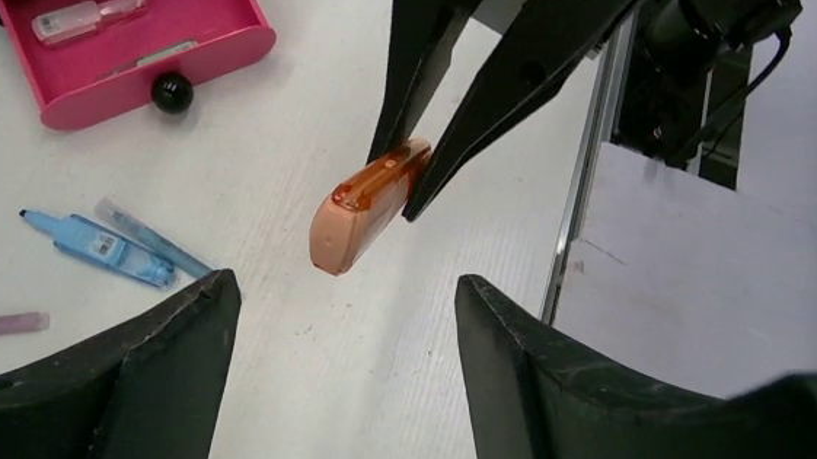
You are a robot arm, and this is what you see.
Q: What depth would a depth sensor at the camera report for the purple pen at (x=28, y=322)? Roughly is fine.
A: 38 centimetres
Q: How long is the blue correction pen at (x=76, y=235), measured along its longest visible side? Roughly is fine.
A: 12 centimetres
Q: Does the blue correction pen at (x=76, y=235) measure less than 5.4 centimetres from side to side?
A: Yep
